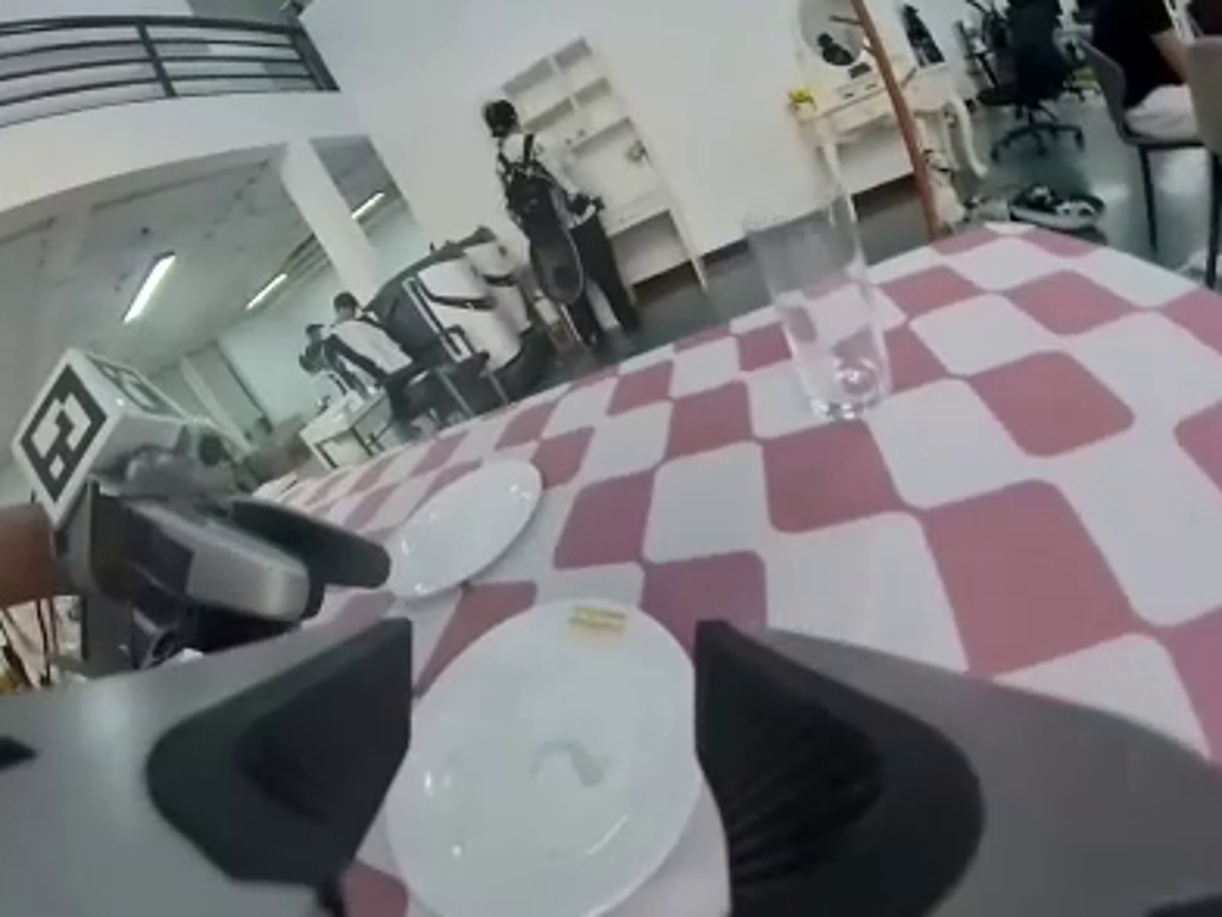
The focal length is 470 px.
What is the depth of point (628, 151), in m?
3.182
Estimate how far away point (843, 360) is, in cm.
23.8
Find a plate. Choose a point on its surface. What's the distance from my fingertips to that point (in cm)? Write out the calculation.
Where the fingertips would meet: pixel (521, 617), depth: about 10.7 cm
Plate: pixel (484, 509), depth: about 39.0 cm
Forward = object depth - fingertip depth = 39.0 - 10.7 = 28.3 cm
Right of the fingertips: about -4.8 cm
Down from the fingertips: about 4.4 cm
Total distance = sqrt(forward^2 + right^2 + down^2) = sqrt(28.3^2 + (-4.8)^2 + 4.4^2) = 29.0 cm
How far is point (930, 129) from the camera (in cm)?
252.6
